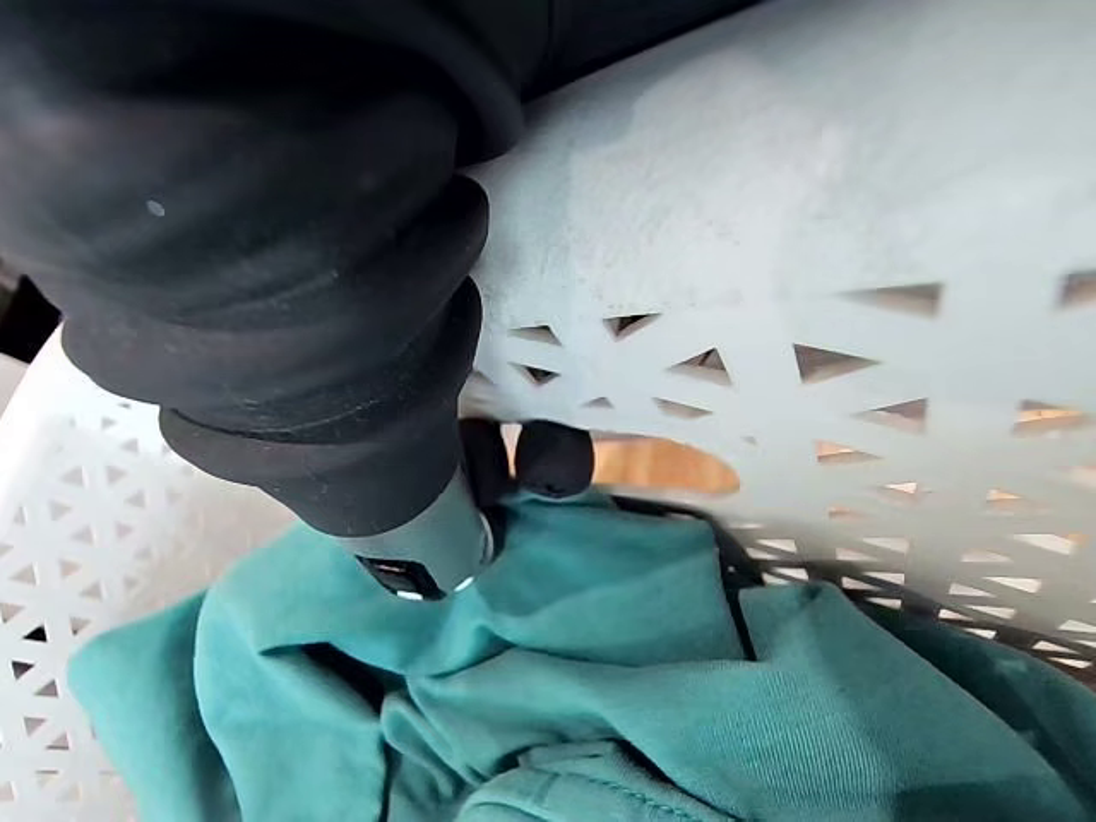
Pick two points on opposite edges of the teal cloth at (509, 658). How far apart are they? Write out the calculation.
Physical size ≈ 24.1 cm
Endpoints: (76, 658), (1030, 658)
Apparent size = 1030 - 76 = 954 px
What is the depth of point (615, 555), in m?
0.118
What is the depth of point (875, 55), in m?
0.044
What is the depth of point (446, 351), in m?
0.062
